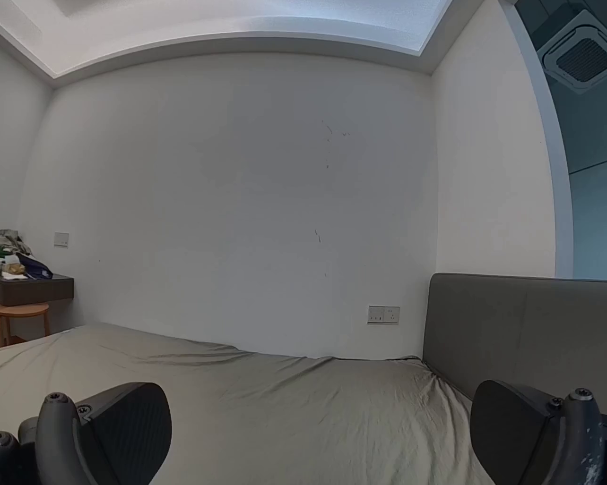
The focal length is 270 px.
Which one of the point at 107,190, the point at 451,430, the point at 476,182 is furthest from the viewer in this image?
the point at 107,190

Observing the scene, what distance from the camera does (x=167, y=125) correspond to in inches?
58.28

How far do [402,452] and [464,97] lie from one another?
1575mm

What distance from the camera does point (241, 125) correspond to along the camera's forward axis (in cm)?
147.6

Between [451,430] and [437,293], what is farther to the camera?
[437,293]

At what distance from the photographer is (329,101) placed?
58.58 inches

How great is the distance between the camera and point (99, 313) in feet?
4.544

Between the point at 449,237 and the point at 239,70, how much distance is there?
1.642 metres

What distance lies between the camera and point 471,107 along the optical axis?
106.4 centimetres

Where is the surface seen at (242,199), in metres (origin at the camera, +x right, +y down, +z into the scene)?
(-0.336, -0.236, 1.439)

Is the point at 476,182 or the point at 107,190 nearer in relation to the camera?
the point at 476,182

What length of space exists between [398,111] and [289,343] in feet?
5.003

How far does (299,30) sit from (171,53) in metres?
0.899

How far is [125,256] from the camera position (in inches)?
55.74

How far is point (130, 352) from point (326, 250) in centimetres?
113.1

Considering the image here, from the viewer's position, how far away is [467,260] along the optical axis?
3.556 ft

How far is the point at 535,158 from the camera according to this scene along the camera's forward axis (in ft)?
2.163

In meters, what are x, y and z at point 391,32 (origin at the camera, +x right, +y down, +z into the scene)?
(0.575, -1.477, 1.437)

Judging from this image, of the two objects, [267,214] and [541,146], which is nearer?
[541,146]

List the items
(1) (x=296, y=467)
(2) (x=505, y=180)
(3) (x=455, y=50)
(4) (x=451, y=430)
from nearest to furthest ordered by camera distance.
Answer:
(1) (x=296, y=467) → (4) (x=451, y=430) → (2) (x=505, y=180) → (3) (x=455, y=50)

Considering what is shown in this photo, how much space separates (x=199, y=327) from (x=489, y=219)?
153.8cm

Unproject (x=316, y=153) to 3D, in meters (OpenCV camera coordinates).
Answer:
(0.068, -0.501, 1.459)

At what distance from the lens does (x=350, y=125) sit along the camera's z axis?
4.835 ft
